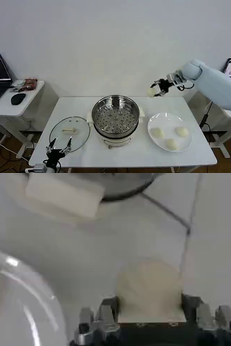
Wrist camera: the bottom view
How far away does the spot at <70, 304> sit from the point where this was shot in cm? Leave out the unit.
42.9
Which of the spot at <26, 319> and the spot at <179, 263> is at the greater distance from the camera?
spot at <179, 263>
Checking: how far is the spot at <188, 264> from my camera right now in cm? Leave out the unit.
53.6
Between the spot at <173, 226> and the spot at <203, 285>, what's the distance in cm? Leave out the unit.
16.1
Would you say the spot at <110, 243> lies more than 20 cm from where the camera is? Answer yes or no.
yes
